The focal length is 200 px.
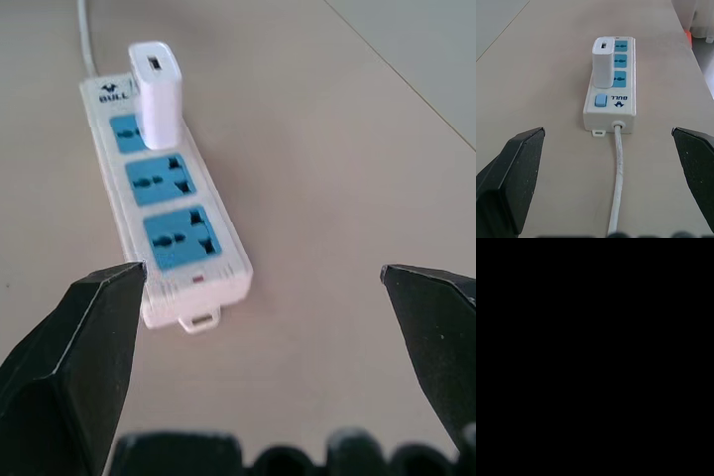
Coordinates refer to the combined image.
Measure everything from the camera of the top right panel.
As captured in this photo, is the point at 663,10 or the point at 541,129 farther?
the point at 663,10

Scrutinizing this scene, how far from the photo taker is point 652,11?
455 mm

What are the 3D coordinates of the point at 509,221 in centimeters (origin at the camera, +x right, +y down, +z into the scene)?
(-2.9, 3.5, 6.5)

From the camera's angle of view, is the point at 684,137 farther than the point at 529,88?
No

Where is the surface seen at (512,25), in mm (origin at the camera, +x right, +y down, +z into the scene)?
(-195, -224, 456)

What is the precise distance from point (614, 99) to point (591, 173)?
8.5 cm

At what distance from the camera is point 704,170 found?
77 mm

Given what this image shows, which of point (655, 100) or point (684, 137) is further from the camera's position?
point (655, 100)

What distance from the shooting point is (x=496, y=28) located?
0.449 meters

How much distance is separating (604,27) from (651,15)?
119mm

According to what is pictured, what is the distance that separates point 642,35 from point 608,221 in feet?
1.123

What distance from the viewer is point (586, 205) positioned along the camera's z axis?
7.20 inches

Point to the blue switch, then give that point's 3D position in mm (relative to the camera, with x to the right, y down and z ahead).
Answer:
[600, 100], at (6, -20, 220)

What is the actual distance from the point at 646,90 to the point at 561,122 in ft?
0.421

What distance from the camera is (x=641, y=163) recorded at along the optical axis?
0.686ft

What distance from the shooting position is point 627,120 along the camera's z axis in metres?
0.217

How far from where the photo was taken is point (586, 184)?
0.643 ft

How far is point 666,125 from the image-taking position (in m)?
0.241
